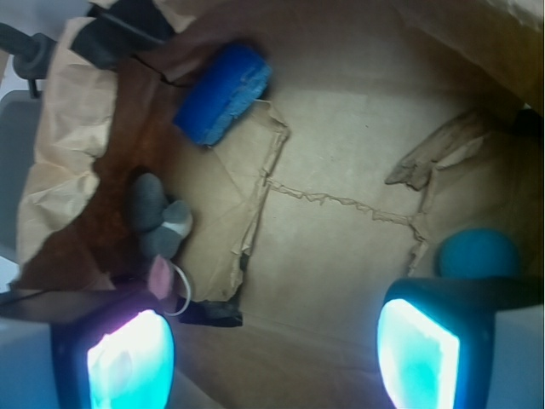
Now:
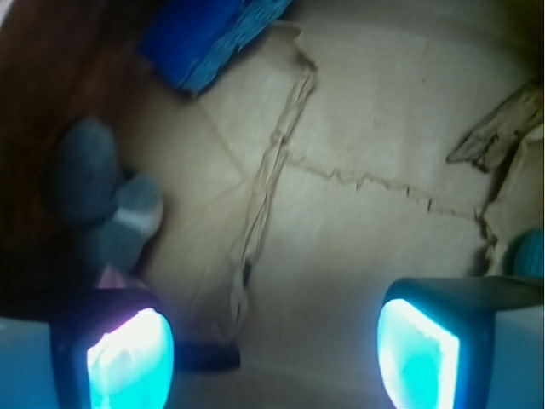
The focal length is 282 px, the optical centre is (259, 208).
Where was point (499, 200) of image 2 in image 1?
[422, 211]
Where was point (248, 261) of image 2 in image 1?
[244, 253]
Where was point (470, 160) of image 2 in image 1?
[403, 182]
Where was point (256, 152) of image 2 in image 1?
[251, 182]
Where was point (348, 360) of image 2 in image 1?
[315, 324]
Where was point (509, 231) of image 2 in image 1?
[437, 234]
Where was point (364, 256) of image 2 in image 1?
[324, 251]
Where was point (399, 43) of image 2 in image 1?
[349, 101]
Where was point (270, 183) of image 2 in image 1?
[260, 202]
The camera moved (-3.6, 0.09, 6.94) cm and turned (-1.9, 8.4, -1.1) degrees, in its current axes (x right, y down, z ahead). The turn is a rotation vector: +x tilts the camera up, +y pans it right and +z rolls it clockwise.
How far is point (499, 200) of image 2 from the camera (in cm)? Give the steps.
In image 1: (422, 211)
Lens distortion: too large to triangulate
Depth by eye ≈ 13.1 cm
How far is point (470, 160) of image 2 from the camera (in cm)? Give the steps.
In image 1: (403, 182)
Lens distortion: too large to triangulate
Depth by eye ≈ 13.6 cm
